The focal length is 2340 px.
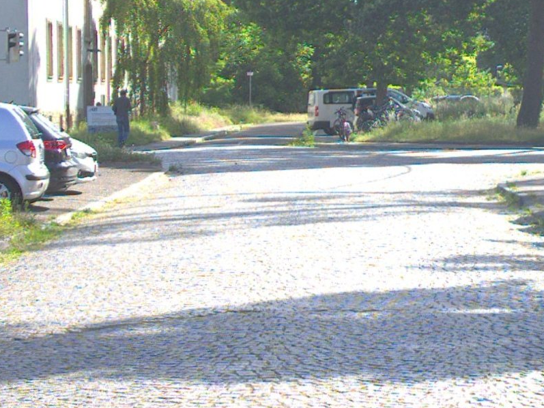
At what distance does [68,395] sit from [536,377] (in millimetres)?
2568

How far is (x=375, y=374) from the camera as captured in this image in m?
12.7

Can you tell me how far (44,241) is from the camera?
1012 inches

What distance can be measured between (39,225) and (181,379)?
46.7 feet

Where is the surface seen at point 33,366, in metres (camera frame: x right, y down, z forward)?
(-1.34, 0.91, 13.28)

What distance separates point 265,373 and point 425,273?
7034 millimetres

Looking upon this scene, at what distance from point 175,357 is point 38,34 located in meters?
56.2

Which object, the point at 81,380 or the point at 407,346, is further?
the point at 407,346

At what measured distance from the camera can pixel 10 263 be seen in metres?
22.4

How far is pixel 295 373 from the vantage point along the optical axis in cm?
1259

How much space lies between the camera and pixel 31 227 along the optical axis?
2628 cm

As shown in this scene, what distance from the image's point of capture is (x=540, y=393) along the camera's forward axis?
12.0 metres

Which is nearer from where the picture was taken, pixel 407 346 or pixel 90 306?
pixel 407 346

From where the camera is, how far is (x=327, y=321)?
15.6m

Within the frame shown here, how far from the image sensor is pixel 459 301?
17.4 meters

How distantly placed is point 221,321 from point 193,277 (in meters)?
3.59

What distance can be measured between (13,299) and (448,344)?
4908 mm

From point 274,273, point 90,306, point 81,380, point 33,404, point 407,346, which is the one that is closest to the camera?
point 33,404

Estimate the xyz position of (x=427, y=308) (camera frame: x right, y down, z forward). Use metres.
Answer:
(1.13, 0.75, 16.92)

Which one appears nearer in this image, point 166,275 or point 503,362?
point 503,362

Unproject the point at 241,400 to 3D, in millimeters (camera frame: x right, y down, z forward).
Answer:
(-151, 965, 11565)

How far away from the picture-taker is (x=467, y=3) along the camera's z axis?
74.3m

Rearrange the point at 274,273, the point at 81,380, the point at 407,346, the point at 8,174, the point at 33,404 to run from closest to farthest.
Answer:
the point at 33,404
the point at 81,380
the point at 407,346
the point at 274,273
the point at 8,174
